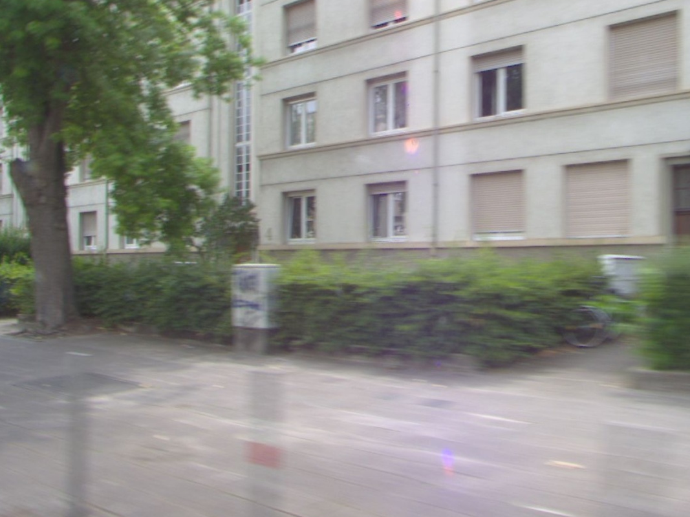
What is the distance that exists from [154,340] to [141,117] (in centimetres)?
467

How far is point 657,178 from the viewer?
13155mm

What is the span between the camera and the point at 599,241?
11591 millimetres

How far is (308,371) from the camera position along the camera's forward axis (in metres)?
8.42

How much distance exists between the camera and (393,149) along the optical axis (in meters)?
18.3

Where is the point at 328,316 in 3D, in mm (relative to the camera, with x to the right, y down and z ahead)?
(-230, 855, 9851)

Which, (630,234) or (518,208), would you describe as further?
(518,208)

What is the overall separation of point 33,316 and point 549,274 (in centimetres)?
1289

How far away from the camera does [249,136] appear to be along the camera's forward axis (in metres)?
24.0

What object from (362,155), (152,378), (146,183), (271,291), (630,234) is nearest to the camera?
(152,378)

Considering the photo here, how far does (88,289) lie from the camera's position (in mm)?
14687

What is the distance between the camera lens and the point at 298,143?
2197cm

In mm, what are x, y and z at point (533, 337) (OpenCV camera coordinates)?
(2561, 1026, 8373)

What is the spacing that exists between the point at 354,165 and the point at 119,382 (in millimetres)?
12305

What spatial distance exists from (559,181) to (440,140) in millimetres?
3741

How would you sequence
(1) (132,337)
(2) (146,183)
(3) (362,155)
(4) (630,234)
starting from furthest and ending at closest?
1. (3) (362,155)
2. (2) (146,183)
3. (4) (630,234)
4. (1) (132,337)

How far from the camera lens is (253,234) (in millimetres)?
20011

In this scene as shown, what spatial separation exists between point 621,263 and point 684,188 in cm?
346

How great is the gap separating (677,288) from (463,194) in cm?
1047

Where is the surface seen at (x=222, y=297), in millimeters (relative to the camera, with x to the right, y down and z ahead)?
(-2108, 657, 11411)

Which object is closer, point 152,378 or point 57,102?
point 152,378

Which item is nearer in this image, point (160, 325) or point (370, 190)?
point (160, 325)

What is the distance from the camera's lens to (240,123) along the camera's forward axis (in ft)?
80.2
